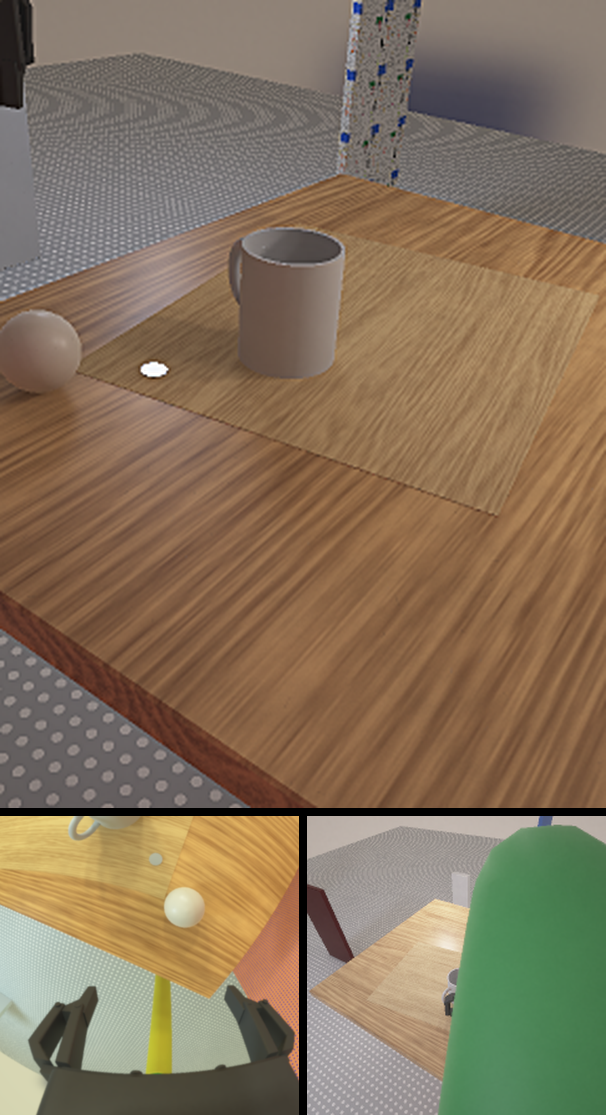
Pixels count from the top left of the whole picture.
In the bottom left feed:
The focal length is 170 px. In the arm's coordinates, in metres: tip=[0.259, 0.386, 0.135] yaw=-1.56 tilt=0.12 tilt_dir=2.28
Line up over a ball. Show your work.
Ball: pixel (185, 907)
Going straight down, the gripper lands at: (164, 928)
Offset right in the image ≈ 0.025 m
Offset up in the image ≈ 0.047 m
Image right, in the arm's axes = (cos(yaw), sin(yaw)) = (cos(-1.56), sin(-1.56)) = (0.011, -1.000)
Image up, in the arm's axes = (-sin(yaw), cos(yaw)) = (1.000, 0.011)
Move = offset right × image right + offset up × image up = 0.025 × (0.011, -1.000) + 0.047 × (1.000, 0.011) = (0.047, -0.024) m
New position = tip + move = (0.259, 0.386) + (0.047, -0.024) = (0.306, 0.362) m
Length of the move = √(0.047² + (-0.024)²) = 0.053 m
Already lined up (within 0.02 m)? 0.053 ≥ 0.02, so no
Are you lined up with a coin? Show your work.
Coin: pixel (155, 859)
Going straight down, the gripper lands at: (164, 928)
Offset right in the image ≈ -0.014 m
Offset up in the image ≈ 0.109 m
Image right, in the arm's axes = (cos(yaw), sin(yaw)) = (cos(-1.56), sin(-1.56)) = (0.011, -1.000)
Image up, in the arm's axes = (-sin(yaw), cos(yaw)) = (1.000, 0.011)
Move = offset right × image right + offset up × image up = -0.014 × (0.011, -1.000) + 0.109 × (1.000, 0.011) = (0.109, 0.015) m
New position = tip + move = (0.259, 0.386) + (0.109, 0.015) = (0.368, 0.401) m
Length of the move = √(0.109² + 0.015²) = 0.110 m
Lined up (within 0.02 m)? 0.110 ≥ 0.02, so no
